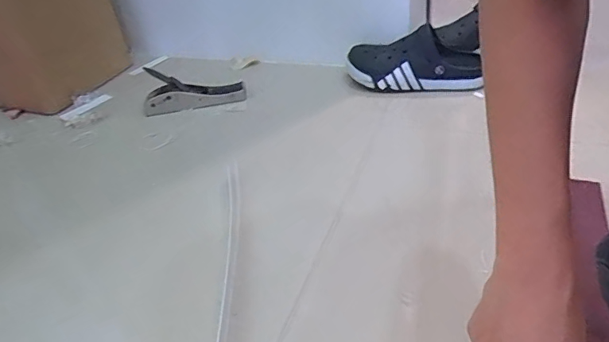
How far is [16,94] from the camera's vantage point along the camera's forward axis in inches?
51.84

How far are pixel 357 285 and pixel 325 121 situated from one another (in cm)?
37.2

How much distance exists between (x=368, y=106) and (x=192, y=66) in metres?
0.48

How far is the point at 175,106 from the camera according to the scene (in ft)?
3.03

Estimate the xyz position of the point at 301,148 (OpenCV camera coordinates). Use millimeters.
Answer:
(-5, -37, 757)

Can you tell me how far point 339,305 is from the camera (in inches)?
20.47

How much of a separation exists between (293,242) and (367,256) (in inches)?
3.71

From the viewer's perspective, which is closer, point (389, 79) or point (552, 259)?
point (552, 259)

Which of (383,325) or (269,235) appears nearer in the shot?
(383,325)

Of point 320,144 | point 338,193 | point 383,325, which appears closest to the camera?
point 383,325

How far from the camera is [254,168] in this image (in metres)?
0.69

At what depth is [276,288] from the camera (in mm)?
539

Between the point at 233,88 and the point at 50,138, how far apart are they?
363 mm

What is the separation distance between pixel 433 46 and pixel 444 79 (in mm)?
66

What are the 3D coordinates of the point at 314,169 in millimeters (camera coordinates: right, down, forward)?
(15, -3, 704)

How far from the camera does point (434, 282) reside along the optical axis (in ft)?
1.75

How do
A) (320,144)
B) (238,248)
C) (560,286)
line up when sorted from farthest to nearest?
1. (320,144)
2. (238,248)
3. (560,286)

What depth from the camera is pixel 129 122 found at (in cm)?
90.0

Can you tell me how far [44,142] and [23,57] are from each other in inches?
19.81

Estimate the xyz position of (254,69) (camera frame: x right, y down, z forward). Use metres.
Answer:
(-0.112, -0.228, 1.042)

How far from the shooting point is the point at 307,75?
40.46 inches

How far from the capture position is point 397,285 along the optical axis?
1.756ft
